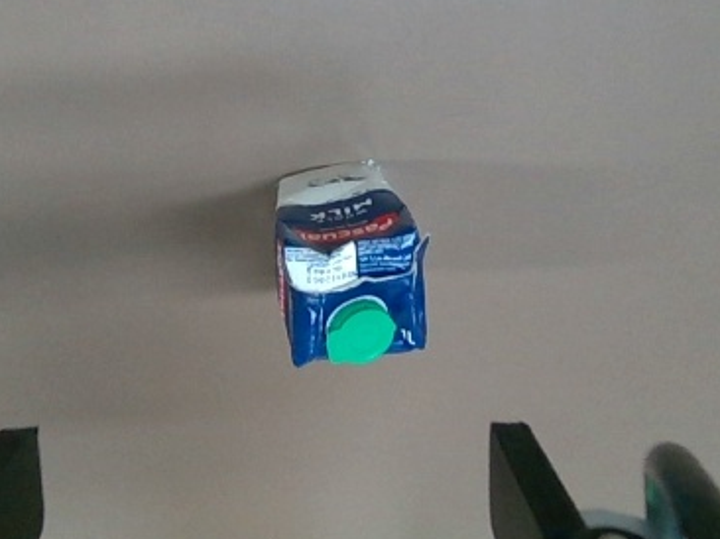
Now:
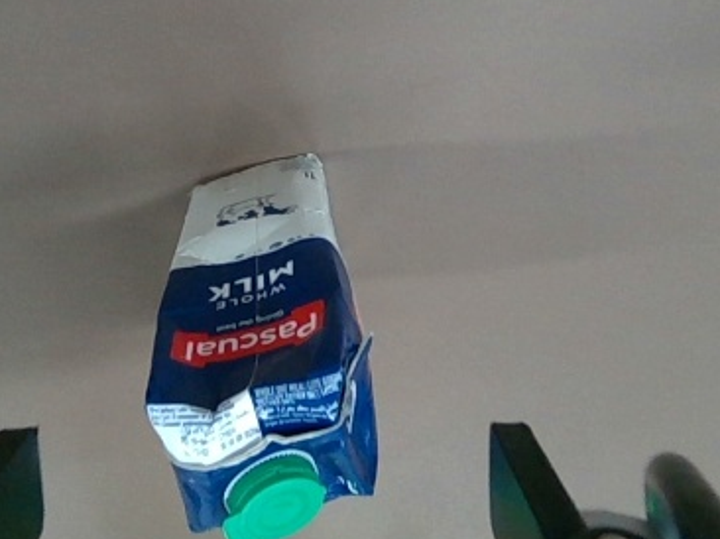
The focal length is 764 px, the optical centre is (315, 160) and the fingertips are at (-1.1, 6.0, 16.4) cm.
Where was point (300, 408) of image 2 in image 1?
[385, 257]
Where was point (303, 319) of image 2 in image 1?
[382, 222]
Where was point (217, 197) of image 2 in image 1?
[303, 178]
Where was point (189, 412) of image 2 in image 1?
[313, 252]
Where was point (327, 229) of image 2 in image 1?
[392, 189]
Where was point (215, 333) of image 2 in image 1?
[319, 231]
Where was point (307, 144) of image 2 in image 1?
[368, 153]
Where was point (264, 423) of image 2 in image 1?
[360, 269]
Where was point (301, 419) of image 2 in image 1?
[385, 268]
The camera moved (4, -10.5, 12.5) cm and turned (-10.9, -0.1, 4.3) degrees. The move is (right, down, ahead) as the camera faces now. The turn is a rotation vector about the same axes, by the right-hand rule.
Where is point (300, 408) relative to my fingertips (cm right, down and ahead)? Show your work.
Same point in image 1: (385, 257)
Lens distortion: small
Corrected for the turn = (385, 257) rotated by (10.9, 0.1, -4.3) degrees = (388, 106)
Disparity in y = 106 - 408 = -302 px
Pixels from centre = 106 - 160 = -54 px
Depth = (focal length · move down - pixels from centre · move ahead) / disparity = (764 · (-10.5) - (-54) · 12.5) / (-302) = (-8022 - (-675)) / (-302) = -7347 / (-302) = 24.3 cm
Right of the camera = (x - centre x) · depth / focal length = (300 - 315) · 24.3 / 764 = -0.5 cm
Down from the camera = (y - centre y) · depth / focal length = (408 - 160) · 24.3 / 764 = 7.9 cm
From the fingertips = (right, down, depth) - fingertips = (-0.5, 7.9, 24.3) - (-1.1, 6.0, 16.4) = (0.6, 1.9, 7.9) cm
Is that point where the fingertips would close? no
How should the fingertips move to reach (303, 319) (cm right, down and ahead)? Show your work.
Same point in image 1: (382, 222)
Lens distortion: small
Corrected for the turn = (382, 222) rotated by (10.9, 0.1, -4.3) degrees = (383, 71)
Disparity in y = 71 - 319 = -248 px
Pixels from centre = 71 - 160 = -89 px
Depth = (focal length · move down - pixels from centre · move ahead) / disparity = (764 · (-10.5) - (-89) · 12.5) / (-248) = (-8022 - (-1112.5)) / (-248) = -6909.5 / (-248) = 27.9 cm
Right of the camera = (x - centre x) · depth / focal length = (303 - 315) · 27.9 / 764 = -0.4 cm
Down from the camera = (y - centre y) · depth / focal length = (319 - 160) · 27.9 / 764 = 5.8 cm
From the fingertips = (right, down, depth) - fingertips = (-0.4, 5.8, 27.9) - (-1.1, 6.0, 16.4) = (0.7, -0.2, 11.5) cm
Is that point where the fingertips would close? no
